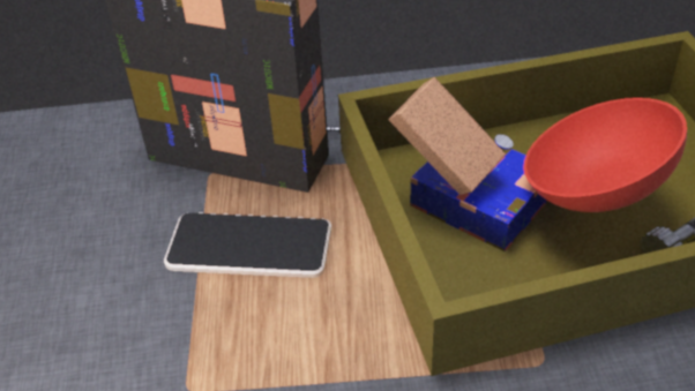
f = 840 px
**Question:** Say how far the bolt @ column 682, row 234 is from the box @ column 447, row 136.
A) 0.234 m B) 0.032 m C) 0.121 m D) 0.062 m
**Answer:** A

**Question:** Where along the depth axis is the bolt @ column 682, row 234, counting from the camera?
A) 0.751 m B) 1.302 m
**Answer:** A

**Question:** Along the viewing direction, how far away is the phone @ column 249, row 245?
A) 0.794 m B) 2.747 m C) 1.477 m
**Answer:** A

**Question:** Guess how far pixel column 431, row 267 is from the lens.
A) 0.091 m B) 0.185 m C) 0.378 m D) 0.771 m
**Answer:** D

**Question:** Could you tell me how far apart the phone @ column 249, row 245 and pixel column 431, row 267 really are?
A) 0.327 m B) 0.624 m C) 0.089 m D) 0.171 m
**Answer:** D

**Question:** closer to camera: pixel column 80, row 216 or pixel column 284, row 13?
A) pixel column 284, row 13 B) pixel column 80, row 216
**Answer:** A

